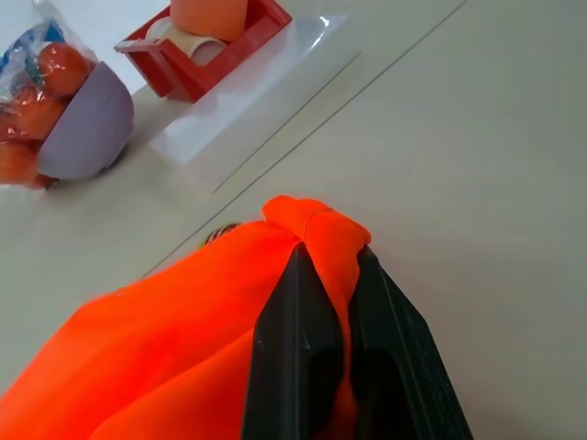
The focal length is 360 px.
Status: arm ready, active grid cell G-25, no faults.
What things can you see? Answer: There is a bright cloth, dark gripper fingers, a bowl with round reddish items in a clear bag, a red container holding things, and a pale, shiny flat piece on a light surface.
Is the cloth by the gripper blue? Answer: No, the cloth by the gripper is bright orange.
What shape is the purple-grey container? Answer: It is a rounded bowl shape.
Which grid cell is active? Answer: Grid cell G-25
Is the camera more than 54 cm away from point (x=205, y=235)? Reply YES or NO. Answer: NO
